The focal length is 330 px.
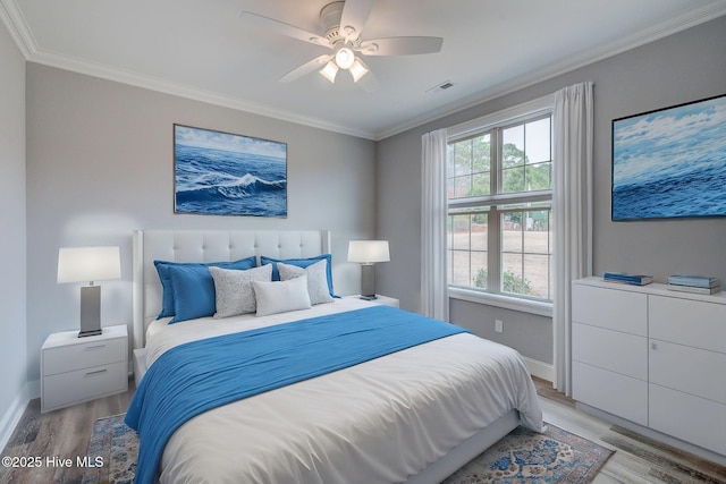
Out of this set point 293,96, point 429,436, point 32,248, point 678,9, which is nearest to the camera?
point 429,436

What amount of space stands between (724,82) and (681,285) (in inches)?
50.9

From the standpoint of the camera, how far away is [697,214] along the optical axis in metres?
2.12

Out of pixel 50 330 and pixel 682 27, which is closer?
pixel 682 27

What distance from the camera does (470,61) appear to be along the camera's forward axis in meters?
2.69

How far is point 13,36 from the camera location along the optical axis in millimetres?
2250

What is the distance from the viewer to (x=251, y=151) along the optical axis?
3.60 m

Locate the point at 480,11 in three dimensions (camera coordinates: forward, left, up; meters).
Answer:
(2.09, -0.75, 1.47)

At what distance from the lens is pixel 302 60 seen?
2688 mm

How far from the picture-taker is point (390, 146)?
4523 mm

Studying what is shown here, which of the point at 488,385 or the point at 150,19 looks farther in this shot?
the point at 150,19

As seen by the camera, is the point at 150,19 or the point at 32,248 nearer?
the point at 150,19

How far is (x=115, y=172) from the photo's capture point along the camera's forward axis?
2881 millimetres

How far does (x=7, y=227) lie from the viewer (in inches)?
85.1

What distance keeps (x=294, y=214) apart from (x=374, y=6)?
241cm

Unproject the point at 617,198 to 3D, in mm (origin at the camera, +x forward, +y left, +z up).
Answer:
(2453, -1906, 323)

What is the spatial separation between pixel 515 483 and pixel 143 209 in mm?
3486

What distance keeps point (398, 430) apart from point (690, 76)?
2873mm

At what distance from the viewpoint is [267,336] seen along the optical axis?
7.06 ft

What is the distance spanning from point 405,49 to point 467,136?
184 centimetres

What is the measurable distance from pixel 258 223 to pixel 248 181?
18.5 inches

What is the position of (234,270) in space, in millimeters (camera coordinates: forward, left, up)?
(2934, 1152, -254)

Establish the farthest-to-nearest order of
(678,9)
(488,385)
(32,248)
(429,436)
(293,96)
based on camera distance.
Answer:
(293,96) → (32,248) → (678,9) → (488,385) → (429,436)
